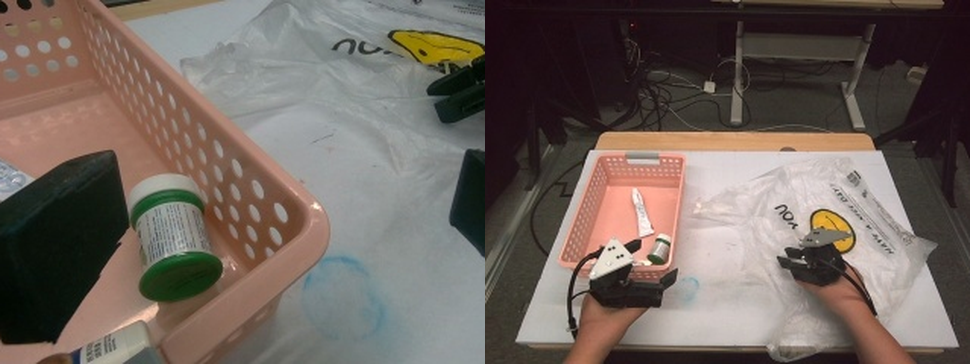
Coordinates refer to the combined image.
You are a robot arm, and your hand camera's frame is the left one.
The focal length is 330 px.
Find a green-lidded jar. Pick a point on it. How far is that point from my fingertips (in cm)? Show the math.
Where the fingertips would meet: at (287, 167), depth ~ 10.8 cm
Green-lidded jar: at (170, 234), depth ~ 15.5 cm
Ahead = object depth - fingertip depth = 15.5 - 10.8 = 4.7 cm
Right of the fingertips ~ -5.3 cm
Down from the fingertips ~ 2.9 cm
Total distance = sqrt(ahead**2 + right**2 + down**2) = sqrt(4.7**2 + (-5.3)**2 + 2.9**2) = 7.7 cm
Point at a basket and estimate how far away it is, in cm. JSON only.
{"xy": [255, 175], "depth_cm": 13.5}
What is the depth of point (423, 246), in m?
0.208
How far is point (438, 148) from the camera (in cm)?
27.5
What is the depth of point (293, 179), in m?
0.124
